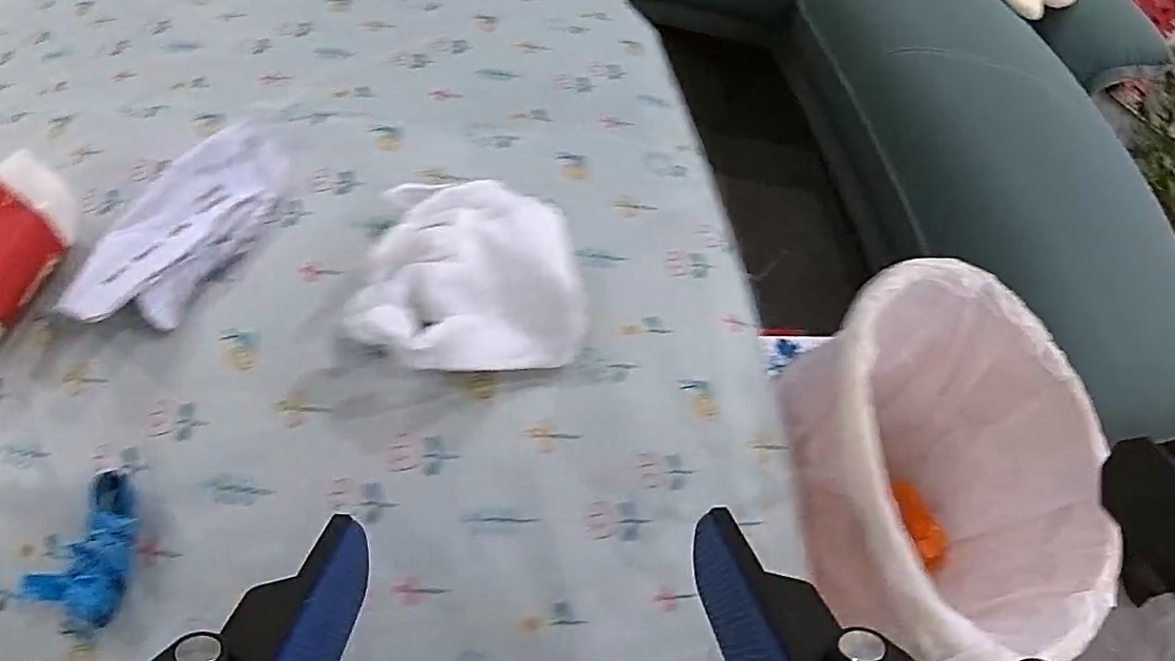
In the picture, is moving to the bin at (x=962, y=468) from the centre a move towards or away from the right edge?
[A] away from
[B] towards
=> B
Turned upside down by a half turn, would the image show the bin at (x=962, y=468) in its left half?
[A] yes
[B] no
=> A
